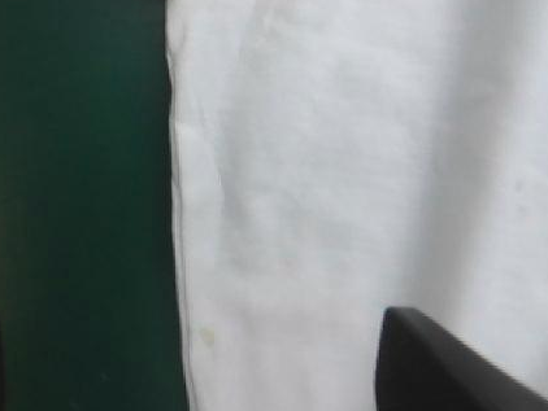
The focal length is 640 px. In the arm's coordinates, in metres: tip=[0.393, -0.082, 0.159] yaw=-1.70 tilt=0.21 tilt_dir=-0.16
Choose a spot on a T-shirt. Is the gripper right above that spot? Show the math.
T-shirt: pixel (391, 70)
Where the gripper would land: (191, 252)
Gap right in the picture: about 0.058 m
Gap up in the picture: about 0.053 m
Picture right, in the arm's axes = (cos(yaw), sin(yaw)) = (cos(-1.70), sin(-1.70)) = (-0.129, -0.992)
Picture up, in the arm's axes = (-sin(yaw), cos(yaw)) = (0.992, -0.129)
Move = gap right * picture right + gap up * picture up = 0.058 * (-0.129, -0.992) + 0.053 * (0.992, -0.129) = (0.045, -0.064) m
Target = tip + move = (0.393, -0.082) + (0.045, -0.064) = (0.438, -0.146) m
Length of the move = sqrt(0.045^2 + (-0.064)^2) = 0.078 m
Lined up (within 0.02 m)? 0.078 >= 0.02, so no
